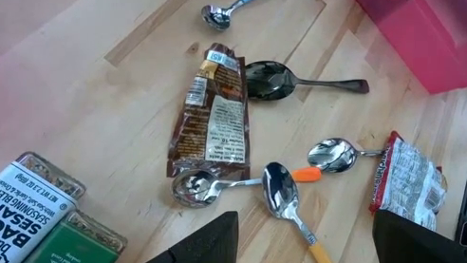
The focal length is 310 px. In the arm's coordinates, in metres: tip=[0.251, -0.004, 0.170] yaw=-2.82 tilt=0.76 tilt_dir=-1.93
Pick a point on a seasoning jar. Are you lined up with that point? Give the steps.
Seasoning jar: at (27, 198)
Where the gripper would land, going straight down: (182, 231)
Error right in the image ≈ -0.104 m
Error up in the image ≈ 0.018 m
Image right, in the arm's axes = (cos(yaw), sin(yaw)) = (cos(-2.82), sin(-2.82)) = (-0.949, -0.316)
Image up, in the arm's axes = (-sin(yaw), cos(yaw)) = (0.316, -0.949)
Move = error right × image right + error up × image up = -0.104 × (-0.949, -0.316) + 0.018 × (0.316, -0.949) = (0.104, 0.016) m
Goal = tip + move = (0.251, -0.004) + (0.104, 0.016) = (0.355, 0.012) m
Distance to move = √(0.104² + 0.016²) = 0.105 m
Lined up (within 0.02 m)? 0.105 ≥ 0.02, so no
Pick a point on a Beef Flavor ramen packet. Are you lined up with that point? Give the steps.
Beef Flavor ramen packet: at (408, 195)
Where the gripper would land, going straight down: (182, 231)
Error right in the image ≈ 0.267 m
Error up in the image ≈ 0.046 m
Image right, in the arm's axes = (cos(yaw), sin(yaw)) = (cos(-2.82), sin(-2.82)) = (-0.949, -0.316)
Image up, in the arm's axes = (-sin(yaw), cos(yaw)) = (0.316, -0.949)
Move = error right × image right + error up × image up = 0.267 × (-0.949, -0.316) + 0.046 × (0.316, -0.949) = (-0.239, -0.128) m
Goal = tip + move = (0.251, -0.004) + (-0.239, -0.128) = (0.012, -0.132) m
Distance to move = √((-0.239)² + (-0.128)²) = 0.271 m
Lined up (within 0.02 m)? 0.271 ≥ 0.02, so no
